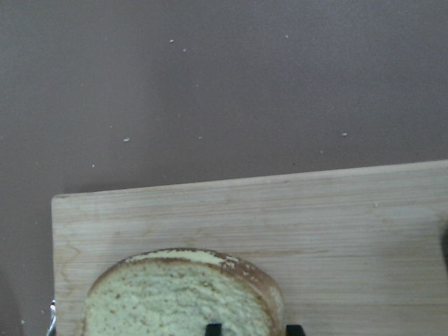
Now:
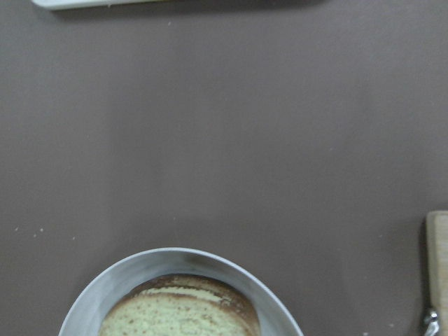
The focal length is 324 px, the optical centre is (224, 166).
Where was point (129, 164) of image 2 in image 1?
out of view
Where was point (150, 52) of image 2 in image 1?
out of view
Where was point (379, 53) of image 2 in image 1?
[39, 33]
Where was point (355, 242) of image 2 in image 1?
[14, 228]
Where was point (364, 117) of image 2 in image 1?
[25, 100]
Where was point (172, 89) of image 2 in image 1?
out of view
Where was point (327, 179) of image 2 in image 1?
out of view
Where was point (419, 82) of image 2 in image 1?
[70, 59]
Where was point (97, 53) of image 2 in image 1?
out of view
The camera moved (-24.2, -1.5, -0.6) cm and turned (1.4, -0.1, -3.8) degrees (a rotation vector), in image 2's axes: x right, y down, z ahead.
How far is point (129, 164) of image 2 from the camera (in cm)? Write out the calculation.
Match in image 1: out of view, so can't triangulate
Estimated depth ≈ 28.1 cm
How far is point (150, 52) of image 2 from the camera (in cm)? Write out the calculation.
Match in image 1: out of view, so can't triangulate
Estimated depth ≈ 28.9 cm
